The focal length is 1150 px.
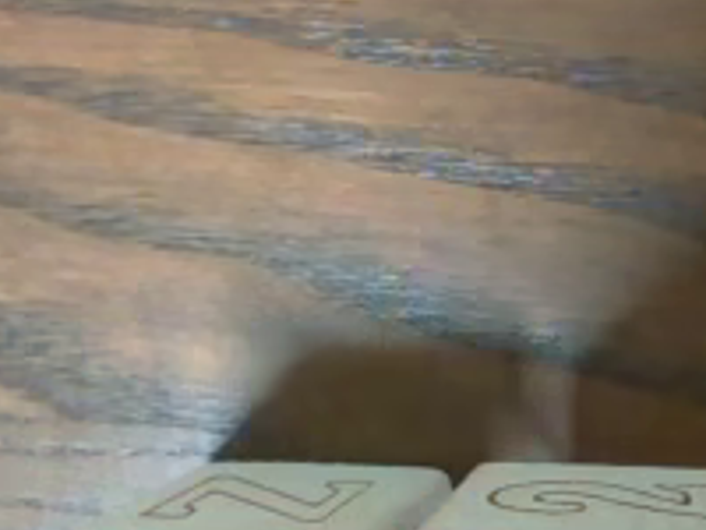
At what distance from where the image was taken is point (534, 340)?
12.4cm

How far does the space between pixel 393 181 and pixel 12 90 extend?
0.048 meters

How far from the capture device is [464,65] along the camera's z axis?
12.5 centimetres

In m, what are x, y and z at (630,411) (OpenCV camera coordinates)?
(0.030, 0.016, 0.121)

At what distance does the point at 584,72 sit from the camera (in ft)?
0.395

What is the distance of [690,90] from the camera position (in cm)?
11.6

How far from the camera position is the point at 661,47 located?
0.117m

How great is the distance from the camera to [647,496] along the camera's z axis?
0.093 m

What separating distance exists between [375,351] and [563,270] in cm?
2.3

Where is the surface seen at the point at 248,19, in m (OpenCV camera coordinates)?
(-0.011, -0.027, 0.133)

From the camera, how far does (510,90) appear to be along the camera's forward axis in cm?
12.3

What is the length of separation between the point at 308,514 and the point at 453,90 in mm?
47

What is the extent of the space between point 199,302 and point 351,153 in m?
0.025

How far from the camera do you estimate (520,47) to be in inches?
4.82

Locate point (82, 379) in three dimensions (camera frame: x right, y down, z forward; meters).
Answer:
(-0.031, 0.014, 0.143)

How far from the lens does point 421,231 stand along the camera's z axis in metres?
0.128
